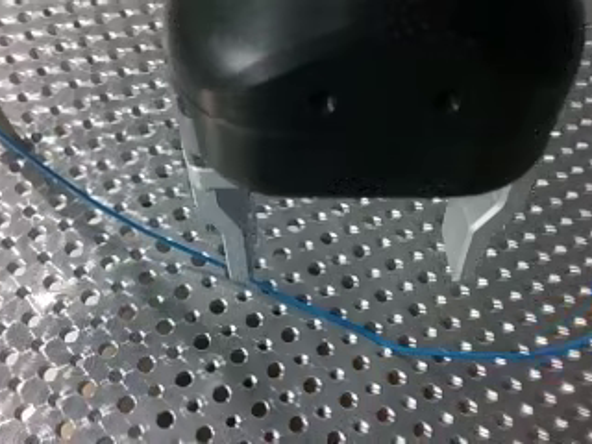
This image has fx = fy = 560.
Find the real distance, not the image one, between the spot at column 111, row 191 and the spot at column 17, row 274. In cm, please. Use a full sentence. The distance from the spot at column 111, row 191 to the spot at column 17, row 274 is 6.4 cm.
how far away is the spot at column 154, row 217 from the camera in this shot
In cm, please. Use a full sentence. The spot at column 154, row 217 sits 30.8 cm from the camera.
How far is the spot at column 263, row 239 to the spot at column 154, row 217 in cm? Use a full sentence. The segment joining the spot at column 263, row 239 and the spot at column 154, row 217 has a length of 6.0 cm.
i need the depth for the spot at column 36, row 87
In cm, please. Use a full sentence. The scene depth at the spot at column 36, row 87 is 33.0 cm.
I want to know how far the spot at column 263, row 239 is from the camera. In cm, please. Use a full sentence. Along the camera's viewing axis, the spot at column 263, row 239 is 31.0 cm out.
Give me the direct distance from the spot at column 36, row 87 to the spot at column 0, row 58. In cm, please. Use a full sentence. In the real scene, the spot at column 36, row 87 and the spot at column 0, row 58 are separated by 2.9 cm, point to point.
